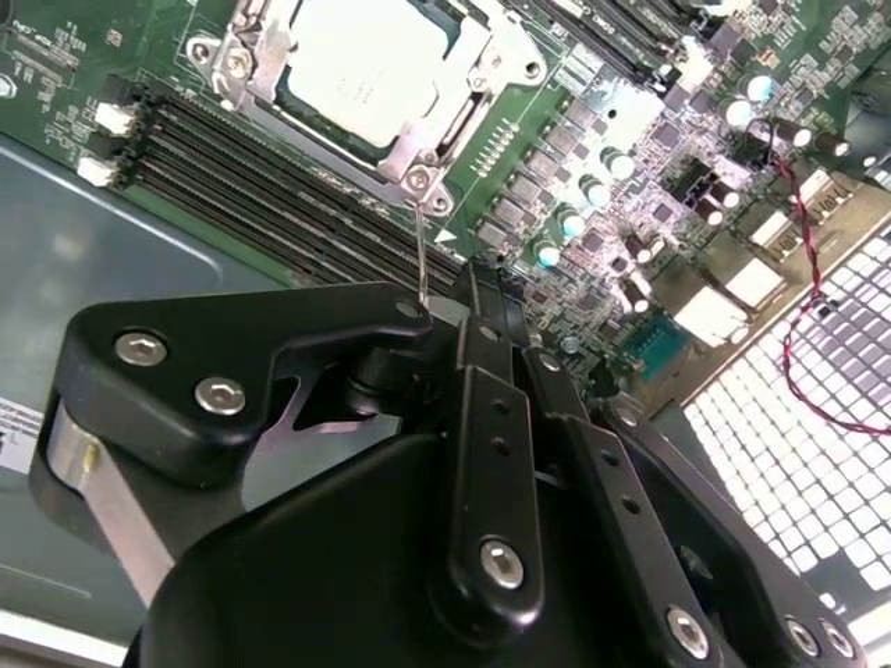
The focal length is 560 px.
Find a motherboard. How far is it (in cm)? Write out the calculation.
Position in the image: (582, 145)
Endpoints: (120, 192), (851, 192)
Size in pixels = 851 - 120 = 731 px
Real size ~ 26.2 cm
Distance from the camera = focal length * real size / size in pixels = 560 * 26.2 / 731 = 20.1 cm
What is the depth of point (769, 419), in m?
0.178
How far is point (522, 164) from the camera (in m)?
0.199
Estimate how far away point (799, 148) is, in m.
0.193
